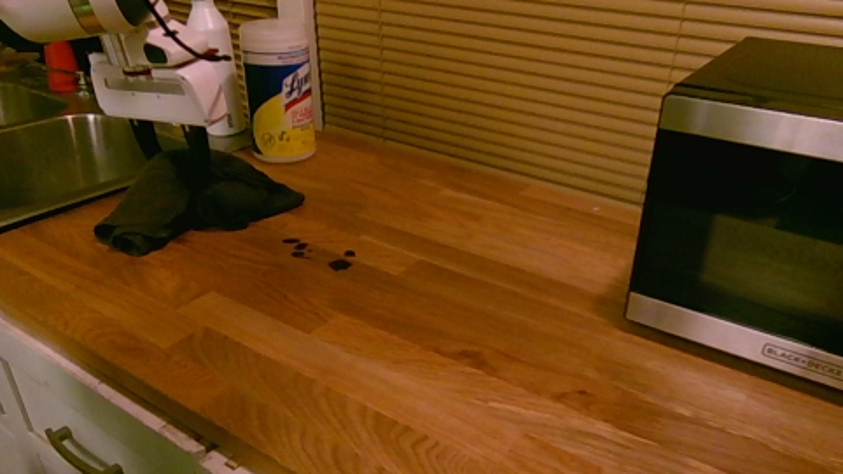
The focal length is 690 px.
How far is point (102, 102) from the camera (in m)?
0.920
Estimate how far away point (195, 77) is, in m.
0.817
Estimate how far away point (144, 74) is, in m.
0.842
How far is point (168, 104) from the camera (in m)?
0.859
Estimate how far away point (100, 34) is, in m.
0.739
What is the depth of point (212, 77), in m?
0.838
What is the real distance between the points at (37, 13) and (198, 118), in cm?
20.0
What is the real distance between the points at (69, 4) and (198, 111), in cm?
18.0
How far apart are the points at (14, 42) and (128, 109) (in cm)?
18.3
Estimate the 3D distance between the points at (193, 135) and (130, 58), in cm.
11.3
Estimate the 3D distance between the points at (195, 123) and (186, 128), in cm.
2.9
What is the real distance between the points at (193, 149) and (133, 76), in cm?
11.0
